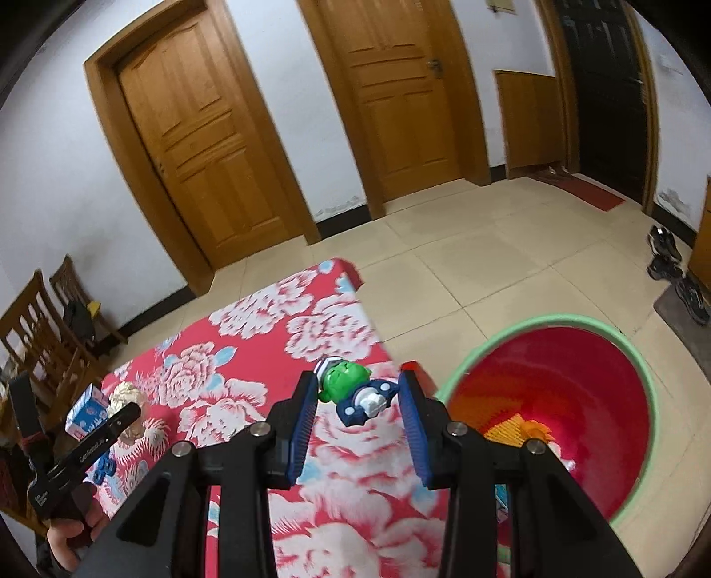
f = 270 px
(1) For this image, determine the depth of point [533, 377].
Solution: Depth: 30 centimetres.
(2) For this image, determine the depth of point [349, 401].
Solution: Depth: 12 centimetres.
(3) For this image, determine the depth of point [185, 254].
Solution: Depth: 160 centimetres.
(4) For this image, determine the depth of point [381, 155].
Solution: Depth: 167 centimetres.
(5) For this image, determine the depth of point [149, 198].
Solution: Depth: 126 centimetres.
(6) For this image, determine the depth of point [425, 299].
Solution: Depth: 109 centimetres.
